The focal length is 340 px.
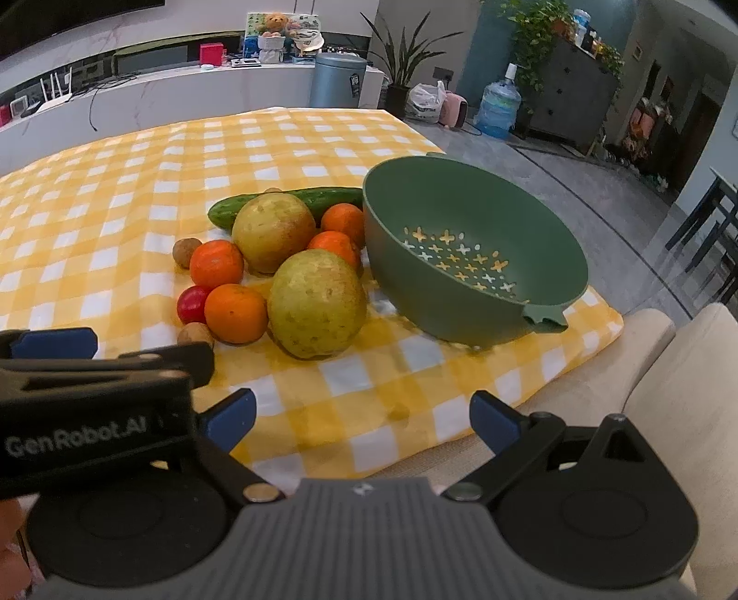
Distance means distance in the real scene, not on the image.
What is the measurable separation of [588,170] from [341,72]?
2.22 m

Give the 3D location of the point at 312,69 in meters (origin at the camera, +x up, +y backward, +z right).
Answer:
(1.205, -1.409, -0.257)

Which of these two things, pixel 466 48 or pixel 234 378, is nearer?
pixel 234 378

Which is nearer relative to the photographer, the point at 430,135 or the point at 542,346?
the point at 542,346

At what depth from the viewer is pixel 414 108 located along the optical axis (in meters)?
1.86

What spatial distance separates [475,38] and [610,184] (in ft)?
5.35

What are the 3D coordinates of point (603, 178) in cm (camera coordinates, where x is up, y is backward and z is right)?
(113.6, -228.4, 204.2)

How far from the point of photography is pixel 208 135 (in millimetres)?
456

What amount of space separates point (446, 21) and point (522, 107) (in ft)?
2.88

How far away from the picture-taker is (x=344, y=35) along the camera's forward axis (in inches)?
60.20

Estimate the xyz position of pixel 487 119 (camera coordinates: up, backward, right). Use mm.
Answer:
(1323, -2024, 854)

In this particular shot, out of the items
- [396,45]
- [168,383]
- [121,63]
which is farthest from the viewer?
[396,45]

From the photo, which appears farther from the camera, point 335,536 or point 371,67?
point 371,67

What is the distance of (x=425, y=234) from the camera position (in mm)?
350

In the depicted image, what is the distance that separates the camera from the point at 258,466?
0.606 ft

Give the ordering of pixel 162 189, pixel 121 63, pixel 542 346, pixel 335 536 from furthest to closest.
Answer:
pixel 121 63 → pixel 162 189 → pixel 542 346 → pixel 335 536

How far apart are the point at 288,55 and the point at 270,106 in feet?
1.12

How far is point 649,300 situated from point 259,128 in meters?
1.65

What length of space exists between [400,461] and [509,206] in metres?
0.26

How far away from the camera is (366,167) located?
442 millimetres

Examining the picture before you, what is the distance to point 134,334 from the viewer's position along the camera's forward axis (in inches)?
8.38

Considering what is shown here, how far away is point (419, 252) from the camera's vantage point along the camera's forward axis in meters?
0.34

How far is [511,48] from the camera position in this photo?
1.87 meters
